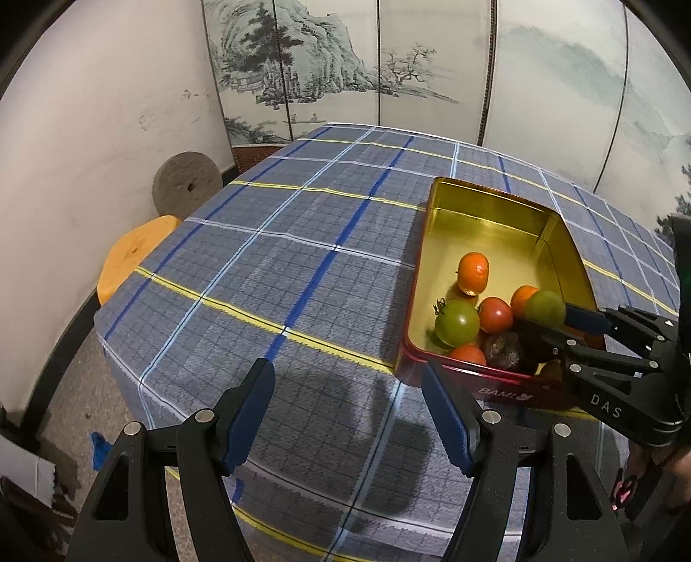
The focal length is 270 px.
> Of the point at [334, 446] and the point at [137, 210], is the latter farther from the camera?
Yes.
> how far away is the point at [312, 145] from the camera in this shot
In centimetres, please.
49.1
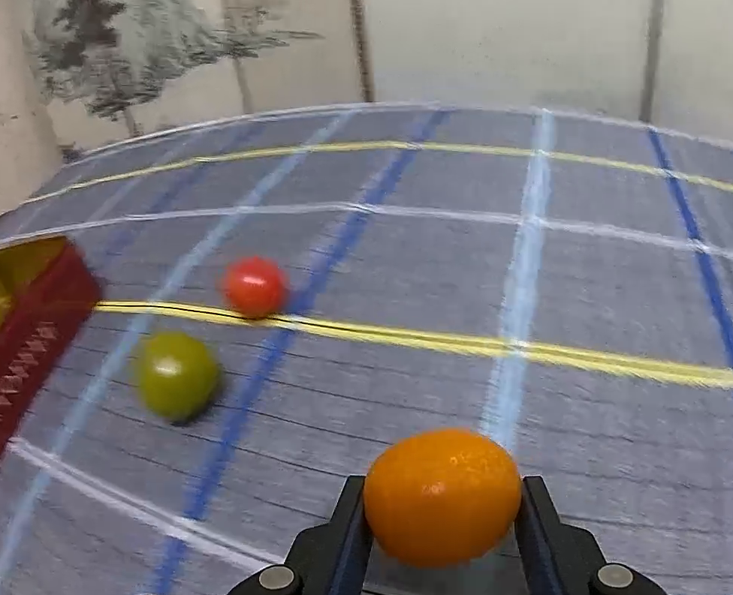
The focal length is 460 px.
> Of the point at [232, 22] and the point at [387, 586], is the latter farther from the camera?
No.
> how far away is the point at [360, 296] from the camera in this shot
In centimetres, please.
22.9
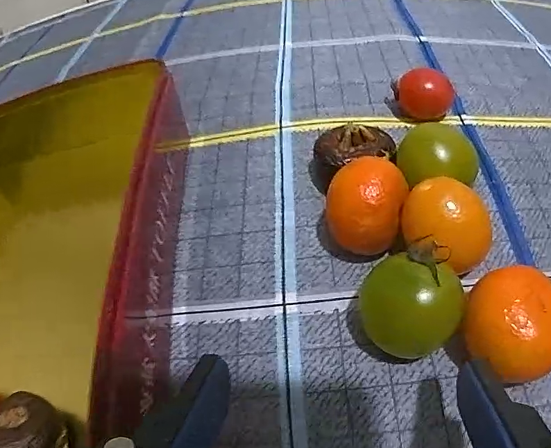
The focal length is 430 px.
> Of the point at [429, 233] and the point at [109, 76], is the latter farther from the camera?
Yes.
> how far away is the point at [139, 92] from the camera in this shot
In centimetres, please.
22.5
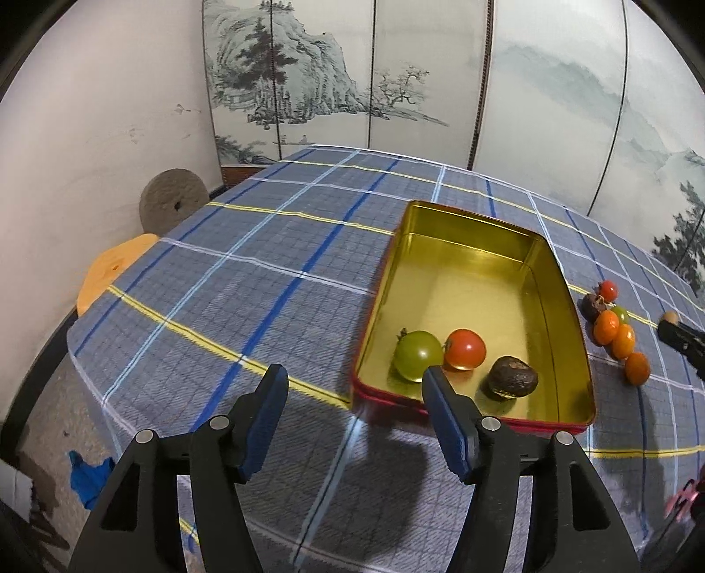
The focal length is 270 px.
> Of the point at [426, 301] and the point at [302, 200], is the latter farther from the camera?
Yes.
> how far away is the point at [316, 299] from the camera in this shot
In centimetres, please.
25.1
